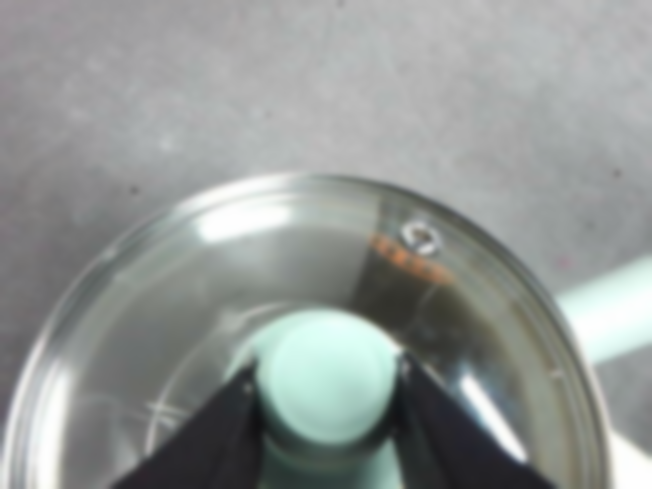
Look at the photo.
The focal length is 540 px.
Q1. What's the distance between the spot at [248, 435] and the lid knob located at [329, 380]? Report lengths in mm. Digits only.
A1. 18

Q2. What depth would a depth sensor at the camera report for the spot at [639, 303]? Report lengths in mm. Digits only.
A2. 202

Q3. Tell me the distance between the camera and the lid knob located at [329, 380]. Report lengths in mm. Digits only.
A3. 107

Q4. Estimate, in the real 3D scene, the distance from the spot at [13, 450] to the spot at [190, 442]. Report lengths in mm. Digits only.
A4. 82

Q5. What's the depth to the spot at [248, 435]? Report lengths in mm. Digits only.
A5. 101

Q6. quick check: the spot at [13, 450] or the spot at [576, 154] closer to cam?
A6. spot at [13, 450]

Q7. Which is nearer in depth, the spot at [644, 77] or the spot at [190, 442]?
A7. spot at [190, 442]

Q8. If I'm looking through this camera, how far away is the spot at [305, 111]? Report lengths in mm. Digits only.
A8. 380

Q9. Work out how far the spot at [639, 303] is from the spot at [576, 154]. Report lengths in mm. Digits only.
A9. 212

